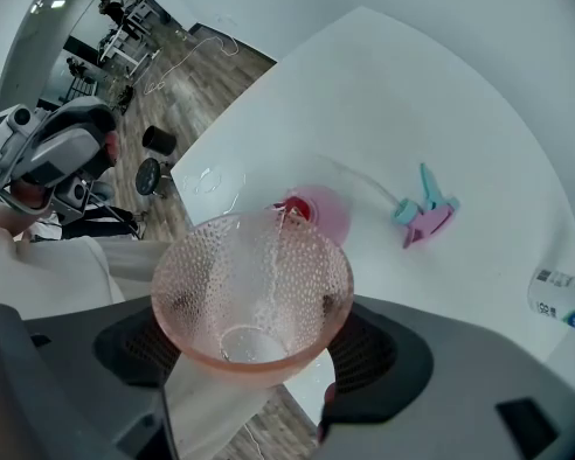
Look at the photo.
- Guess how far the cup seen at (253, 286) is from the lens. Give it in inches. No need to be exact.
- Approx. 4 inches.
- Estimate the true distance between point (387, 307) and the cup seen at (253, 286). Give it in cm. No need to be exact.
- Approx. 7 centimeters.
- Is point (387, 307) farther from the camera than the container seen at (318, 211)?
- No.
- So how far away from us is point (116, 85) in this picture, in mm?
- Approx. 1909 millimeters.
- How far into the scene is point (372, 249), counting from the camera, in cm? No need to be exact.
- Approx. 24 centimeters.
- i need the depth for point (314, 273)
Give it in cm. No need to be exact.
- Approx. 9 centimeters.
